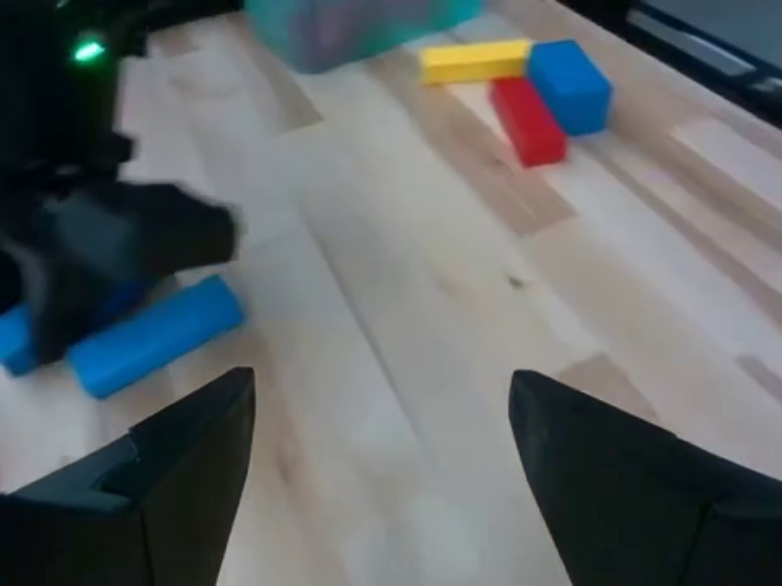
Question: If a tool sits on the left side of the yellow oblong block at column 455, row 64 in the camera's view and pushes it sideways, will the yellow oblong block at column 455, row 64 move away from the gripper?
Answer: Yes

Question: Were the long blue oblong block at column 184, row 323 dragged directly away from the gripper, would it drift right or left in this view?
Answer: Left

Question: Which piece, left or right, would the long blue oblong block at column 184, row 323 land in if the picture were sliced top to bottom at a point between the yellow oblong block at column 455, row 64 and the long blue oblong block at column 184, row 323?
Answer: Left

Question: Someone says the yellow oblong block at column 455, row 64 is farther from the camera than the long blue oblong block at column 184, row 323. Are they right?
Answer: Yes

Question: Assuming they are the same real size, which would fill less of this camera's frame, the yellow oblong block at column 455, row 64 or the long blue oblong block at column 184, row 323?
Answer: The yellow oblong block

